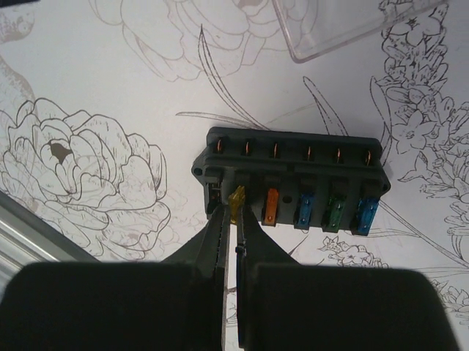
| sideways alignment to the small yellow blade fuse | 6 mm right |
